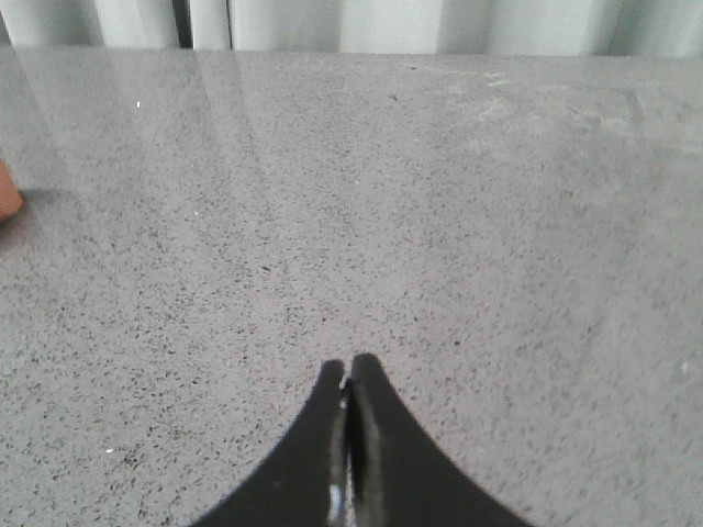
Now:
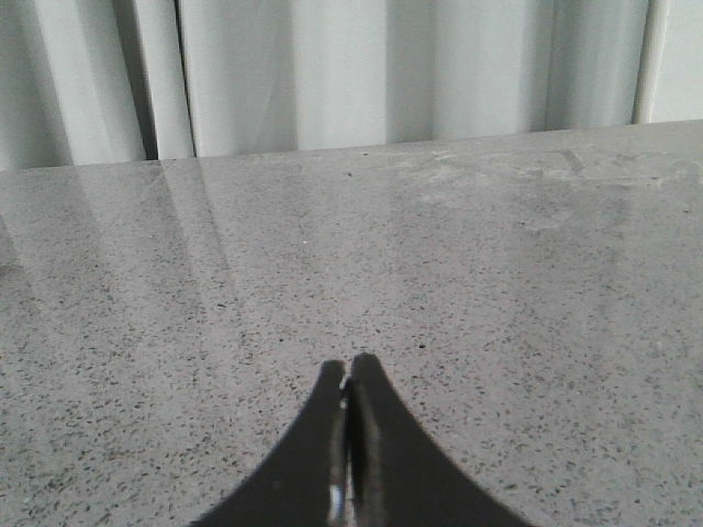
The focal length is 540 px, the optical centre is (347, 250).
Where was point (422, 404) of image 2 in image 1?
[453, 411]
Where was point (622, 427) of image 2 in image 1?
[635, 458]
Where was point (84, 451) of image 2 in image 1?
[151, 427]
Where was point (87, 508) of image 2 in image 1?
[159, 488]
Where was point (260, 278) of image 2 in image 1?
[303, 236]
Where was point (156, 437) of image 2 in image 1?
[214, 419]
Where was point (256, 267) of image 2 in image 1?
[298, 221]
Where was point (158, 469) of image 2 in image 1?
[218, 454]
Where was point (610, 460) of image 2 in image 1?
[619, 492]
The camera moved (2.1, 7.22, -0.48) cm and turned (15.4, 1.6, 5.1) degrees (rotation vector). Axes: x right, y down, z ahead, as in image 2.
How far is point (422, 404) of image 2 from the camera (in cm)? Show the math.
Match in image 1: (453, 411)
Lens distortion: small
With the camera's turn undone = (453, 411) rotated by (-15.4, -1.6, -5.1) degrees = (472, 574)
Shift in y = 574 - 404 = 170 px
Pixels from centre = 574 - 250 = 324 px
Depth = (focal length × move down - pixels from centre × move ahead) / shift = (540 × 7.22 - 324 × (-0.48)) / 170 = (3898.8 - (-155.52)) / 170 = 4054.32 / 170 = 23.8 cm
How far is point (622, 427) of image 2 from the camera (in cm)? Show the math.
Match in image 1: (635, 458)
Lens distortion: small
With the camera's turn undone = (635, 458) rotated by (-15.4, -1.6, -5.1) degrees = (684, 612)
Shift in y = 612 - 427 = 185 px
Pixels from centre = 612 - 250 = 362 px
Depth = (focal length × move down - pixels from centre × move ahead) / shift = (540 × 7.22 - 362 × (-0.48)) / 185 = (3898.8 - (-173.76)) / 185 = 4072.56 / 185 = 22.0 cm
